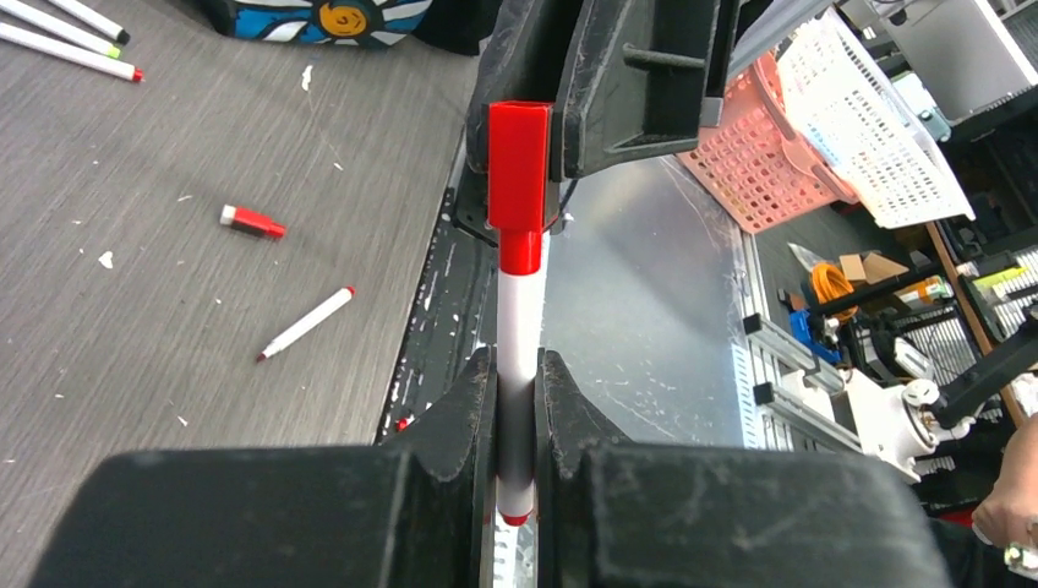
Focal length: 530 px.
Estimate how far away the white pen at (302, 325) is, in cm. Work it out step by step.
True span ≈ 8.4 cm
Edges: (256, 360), (352, 289)
Span in pixels = √((352 − 256)² + (360 − 289)²) = 119 px
Distance from the camera = focal length × true span / span in pixels = 530 × 8.4 / 119 = 37.4 cm
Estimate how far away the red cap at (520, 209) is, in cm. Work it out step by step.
True span ≈ 3.4 cm
Edges: (520, 102), (520, 275)
Span in pixels = 275 − 102 = 173 px
Distance from the camera = focal length × true span / span in pixels = 530 × 3.4 / 173 = 10.4 cm
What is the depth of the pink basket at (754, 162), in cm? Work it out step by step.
True span ≈ 15.9 cm
Edges: (708, 189), (799, 134)
Span in pixels = √((799 − 708)² + (189 − 134)²) = 106 px
Distance from the camera = focal length × true span / span in pixels = 530 × 15.9 / 106 = 79.5 cm
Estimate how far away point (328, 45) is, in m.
0.491
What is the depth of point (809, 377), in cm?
83.5
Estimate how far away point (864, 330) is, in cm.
357.3
